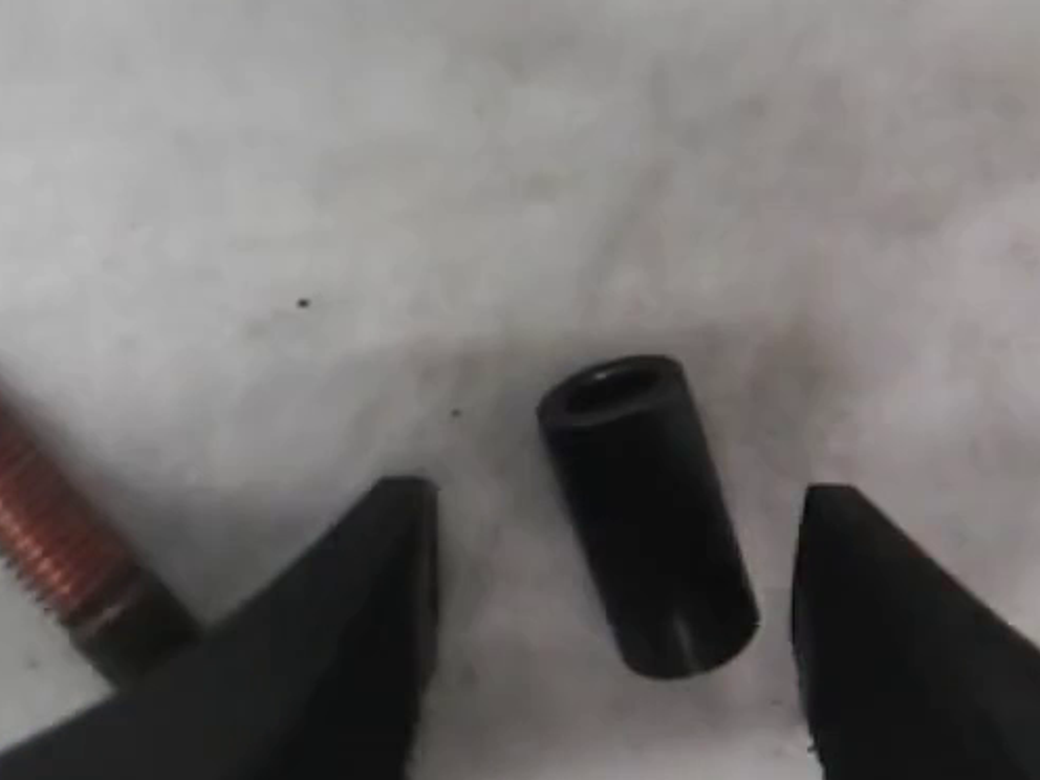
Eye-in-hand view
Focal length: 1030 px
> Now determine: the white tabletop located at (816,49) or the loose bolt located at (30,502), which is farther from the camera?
The white tabletop.
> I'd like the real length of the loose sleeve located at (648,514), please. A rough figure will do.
Approx. 4 centimeters.
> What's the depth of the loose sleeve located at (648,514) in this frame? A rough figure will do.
Approx. 11 centimeters.
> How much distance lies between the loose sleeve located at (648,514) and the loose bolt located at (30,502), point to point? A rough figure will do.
Approx. 6 centimeters.
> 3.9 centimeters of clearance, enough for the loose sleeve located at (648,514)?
Yes.
